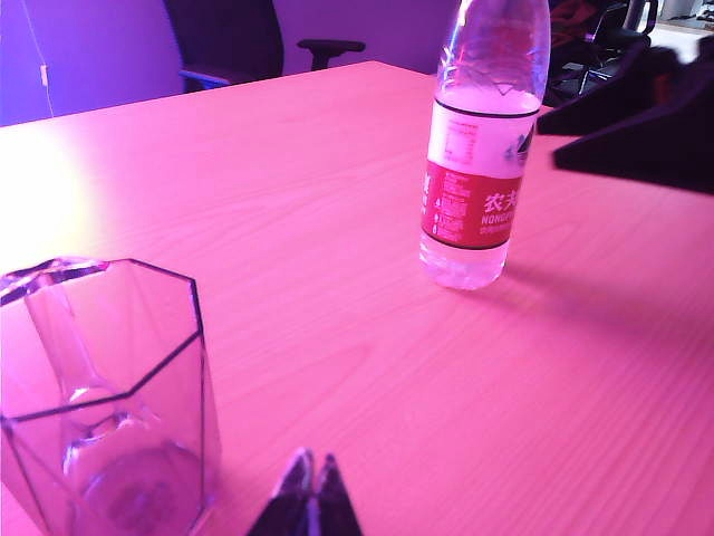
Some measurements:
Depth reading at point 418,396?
About 28.4 cm
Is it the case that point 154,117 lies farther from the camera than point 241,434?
Yes
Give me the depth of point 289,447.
About 25.4 cm
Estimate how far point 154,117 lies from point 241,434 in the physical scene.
About 54.6 cm
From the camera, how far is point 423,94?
About 81.7 cm
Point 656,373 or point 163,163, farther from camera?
Point 163,163
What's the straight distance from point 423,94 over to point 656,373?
About 62.2 cm
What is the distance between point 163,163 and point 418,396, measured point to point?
About 40.7 cm
